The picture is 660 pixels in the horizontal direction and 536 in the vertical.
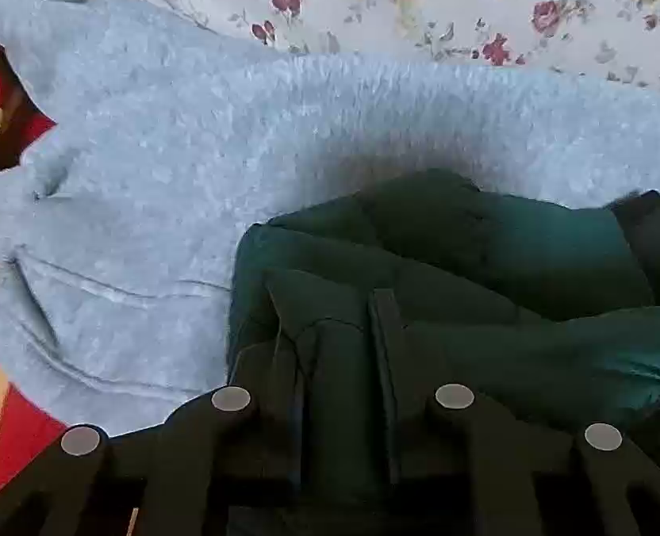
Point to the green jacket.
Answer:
(537, 307)

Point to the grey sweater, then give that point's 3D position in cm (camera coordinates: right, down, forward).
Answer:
(196, 148), at (-6.4, -5.6, 22.4)

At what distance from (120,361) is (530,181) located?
209 mm

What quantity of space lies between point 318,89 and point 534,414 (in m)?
0.171

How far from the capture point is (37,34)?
205 mm

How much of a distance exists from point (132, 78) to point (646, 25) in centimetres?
28.0

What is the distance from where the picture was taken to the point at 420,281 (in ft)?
0.490

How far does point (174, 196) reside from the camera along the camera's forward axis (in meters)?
0.231

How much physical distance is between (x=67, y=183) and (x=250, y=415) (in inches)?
8.43

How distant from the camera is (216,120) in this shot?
0.219 m

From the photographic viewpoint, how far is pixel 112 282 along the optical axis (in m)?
0.219

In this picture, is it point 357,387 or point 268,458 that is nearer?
point 268,458

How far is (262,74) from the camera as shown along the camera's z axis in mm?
216

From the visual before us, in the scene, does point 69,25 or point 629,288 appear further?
point 69,25

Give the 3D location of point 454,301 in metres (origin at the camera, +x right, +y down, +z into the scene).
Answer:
(0.039, 0.011, 0.152)

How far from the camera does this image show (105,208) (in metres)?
0.233

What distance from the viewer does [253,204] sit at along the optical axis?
0.713ft

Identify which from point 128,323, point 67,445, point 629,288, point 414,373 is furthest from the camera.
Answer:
point 128,323

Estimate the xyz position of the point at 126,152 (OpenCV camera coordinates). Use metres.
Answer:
(-0.106, -0.057, 0.232)
